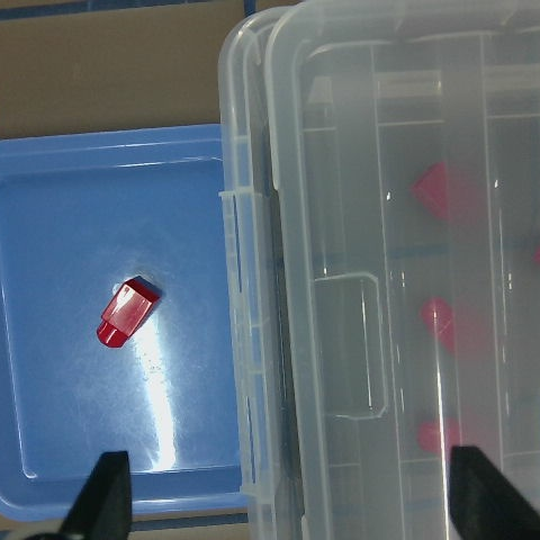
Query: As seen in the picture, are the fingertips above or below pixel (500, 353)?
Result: The fingertips appear below pixel (500, 353) in the picture.
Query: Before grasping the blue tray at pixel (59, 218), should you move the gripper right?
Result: nope
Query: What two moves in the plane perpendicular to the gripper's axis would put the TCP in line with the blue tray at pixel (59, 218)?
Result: The gripper should go 18.2 cm left and 7.0 cm up.
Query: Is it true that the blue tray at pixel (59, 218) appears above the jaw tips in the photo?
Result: Yep.
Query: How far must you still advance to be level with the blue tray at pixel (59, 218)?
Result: Something like 31.5 cm.
